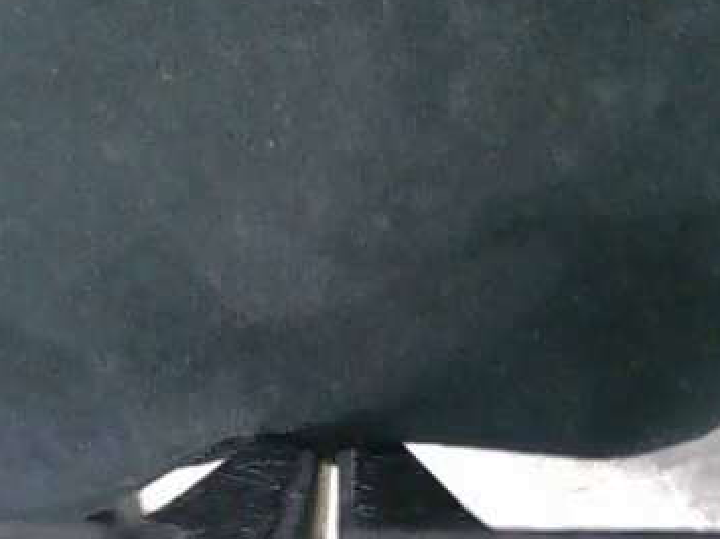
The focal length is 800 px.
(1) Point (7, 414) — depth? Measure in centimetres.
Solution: 13.9 cm.
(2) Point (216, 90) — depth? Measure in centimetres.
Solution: 10.3 cm.
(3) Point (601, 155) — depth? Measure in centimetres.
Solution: 8.8 cm.
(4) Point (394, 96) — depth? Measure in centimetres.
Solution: 9.3 cm.
